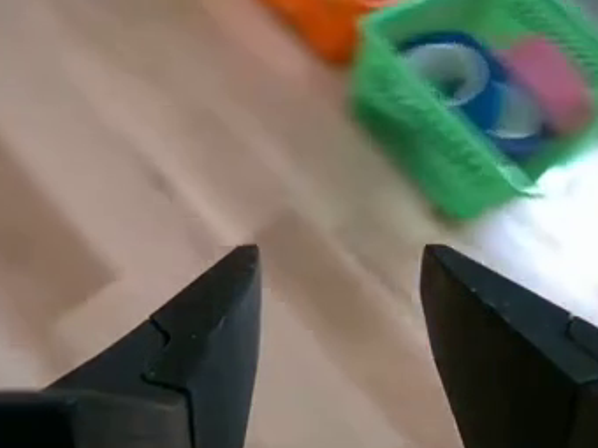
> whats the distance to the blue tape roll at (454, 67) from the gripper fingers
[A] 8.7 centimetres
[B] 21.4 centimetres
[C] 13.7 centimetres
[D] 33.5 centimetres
B
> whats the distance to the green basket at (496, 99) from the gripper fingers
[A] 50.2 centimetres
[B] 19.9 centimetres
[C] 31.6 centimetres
B
